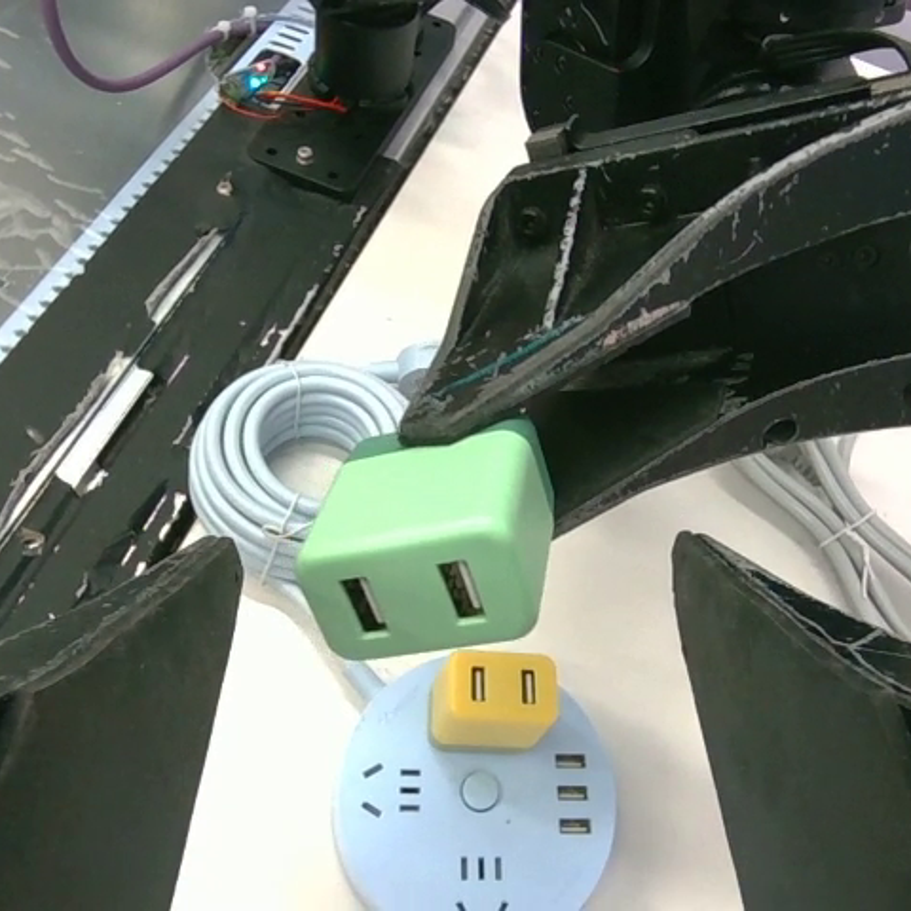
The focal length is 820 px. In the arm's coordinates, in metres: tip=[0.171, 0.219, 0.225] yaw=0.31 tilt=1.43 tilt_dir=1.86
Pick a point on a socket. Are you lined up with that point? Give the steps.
Socket: at (473, 826)
Spot straight below the gripper: (452, 550)
Offset right in the picture ≈ 0.044 m
Offset up in the picture ≈ -0.024 m
Picture right, in the arm's axes = (cos(yaw), sin(yaw)) = (cos(0.31), sin(0.31)) = (0.952, 0.305)
Picture up, in the arm's axes = (-sin(yaw), cos(yaw)) = (-0.305, 0.952)
Move = offset right × picture right + offset up × picture up = 0.044 × (0.952, 0.305) + (-0.024) × (-0.305, 0.952) = (0.049, -0.009) m
Goal = tip + move = (0.171, 0.219) + (0.049, -0.009) = (0.220, 0.210) m
Length of the move = √(0.049² + (-0.009)²) = 0.050 m
Lined up (within 0.02 m)? 0.050 ≥ 0.02, so no
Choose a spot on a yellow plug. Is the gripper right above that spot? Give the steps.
Yellow plug: at (496, 693)
Spot straight below the gripper: (452, 550)
Offset right in the picture ≈ 0.042 m
Offset up in the picture ≈ 0.014 m, ignoring height (the point only appears below the landing spot because of the viewpoint)
Picture right, in the arm's axes = (cos(yaw), sin(yaw)) = (cos(0.31), sin(0.31)) = (0.952, 0.305)
Picture up, in the arm's axes = (-sin(yaw), cos(yaw)) = (-0.305, 0.952)
Move = offset right × picture right + offset up × picture up = 0.042 × (0.952, 0.305) + 0.014 × (-0.305, 0.952) = (0.036, 0.026) m
Goal = tip + move = (0.171, 0.219) + (0.036, 0.026) = (0.207, 0.245) m
Length of the move = √(0.036² + 0.026²) = 0.044 m
Lined up (within 0.02 m)? 0.044 ≥ 0.02, so no
